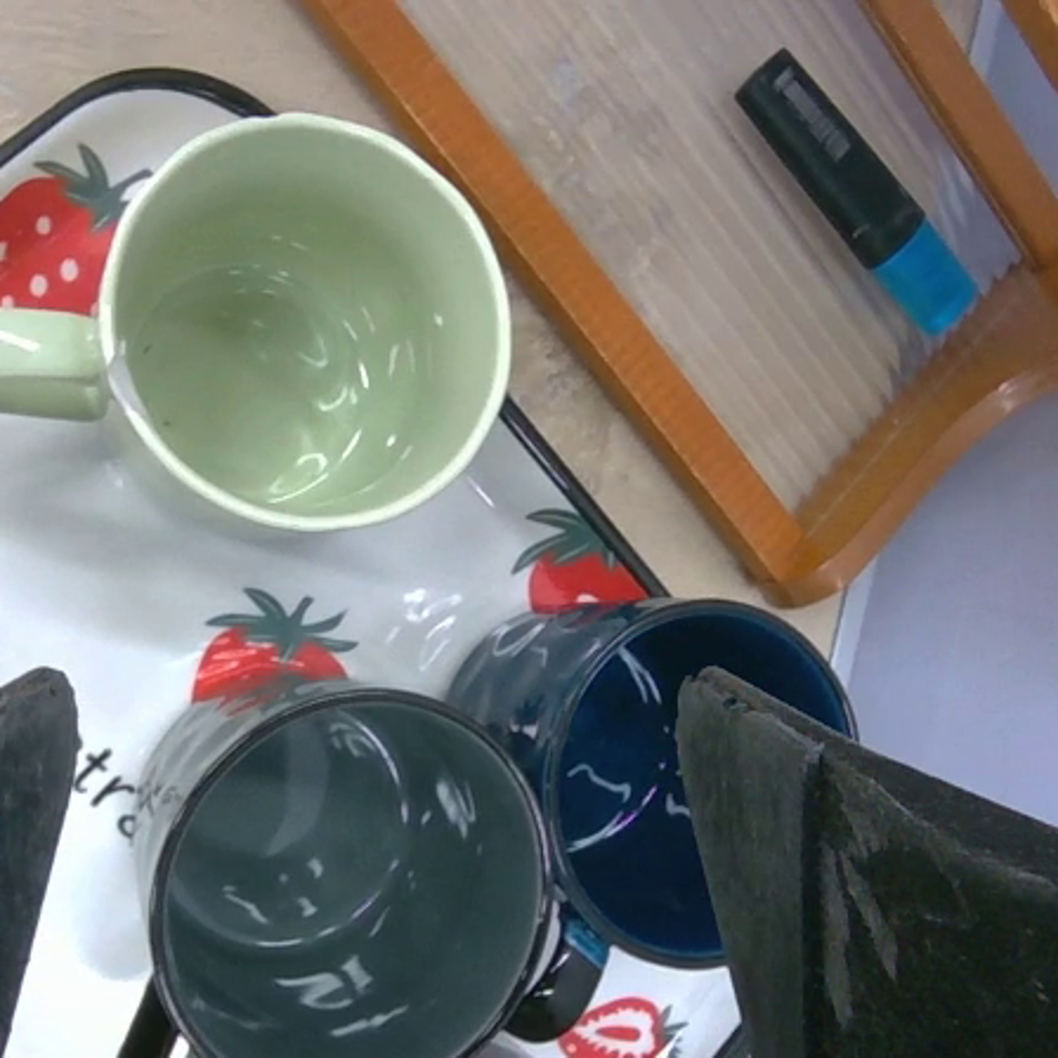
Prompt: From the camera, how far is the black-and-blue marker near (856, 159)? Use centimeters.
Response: 32.6

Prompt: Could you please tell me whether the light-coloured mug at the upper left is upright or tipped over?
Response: The mug is standing upright.

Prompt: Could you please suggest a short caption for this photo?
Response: Mugs on a patterned tray

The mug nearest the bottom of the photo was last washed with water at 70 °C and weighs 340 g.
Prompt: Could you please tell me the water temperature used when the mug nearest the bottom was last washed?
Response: It was last washed with water at 70 °C.

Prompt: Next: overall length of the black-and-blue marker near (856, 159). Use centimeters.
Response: 10.7

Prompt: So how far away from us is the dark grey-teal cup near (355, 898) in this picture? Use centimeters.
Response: 29.9

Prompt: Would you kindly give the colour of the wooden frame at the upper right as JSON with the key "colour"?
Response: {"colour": "orange-brown"}

